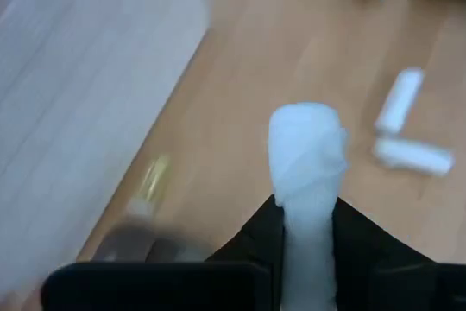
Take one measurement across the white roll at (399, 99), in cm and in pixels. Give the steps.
Physical span ~ 2.9 cm
Endpoints: (389, 95), (410, 105)
Span in pixels = sqrt((410 - 389)**2 + (105 - 95)**2) = 23 px
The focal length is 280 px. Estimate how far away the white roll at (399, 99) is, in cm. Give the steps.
Depth = focal length * physical span / span in pixels = 280 * 2.9 / 23 = 35.3 cm
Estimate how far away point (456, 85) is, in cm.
37.5
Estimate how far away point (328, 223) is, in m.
0.09
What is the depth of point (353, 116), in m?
0.35
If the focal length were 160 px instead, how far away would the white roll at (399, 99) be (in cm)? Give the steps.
Depth = focal length * physical span / span in pixels = 160 * 2.9 / 23 = 20.2 cm
